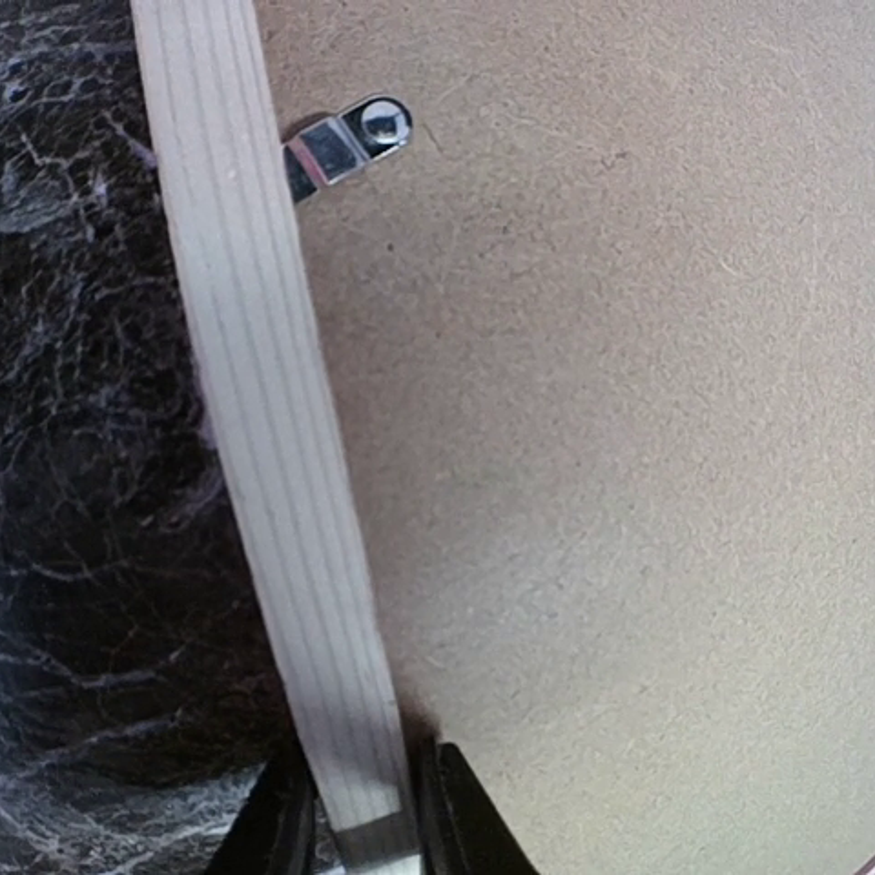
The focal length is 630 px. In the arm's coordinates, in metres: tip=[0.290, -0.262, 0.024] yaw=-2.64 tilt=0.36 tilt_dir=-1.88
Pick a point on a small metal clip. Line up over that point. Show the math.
Small metal clip: pixel (350, 141)
Going straight down, the gripper lands at: (367, 771)
Error right in the picture ≈ 0.000 m
Error up in the picture ≈ 0.095 m
Picture right, in the arm's axes = (cos(yaw), sin(yaw)) = (cos(-2.64), sin(-2.64)) = (-0.877, -0.481)
Picture up, in the arm's axes = (-sin(yaw), cos(yaw)) = (0.481, -0.877)
Move = error right × picture right + error up × picture up = 0.000 × (-0.877, -0.481) + 0.095 × (0.481, -0.877) = (0.046, -0.083) m
New position = tip + move = (0.290, -0.262) + (0.046, -0.083) = (0.336, -0.345) m
Length of the move = √(0.046² + (-0.083)²) = 0.095 m
Lined up before the move (within 0.02 m)? 0.095 ≥ 0.02, so no
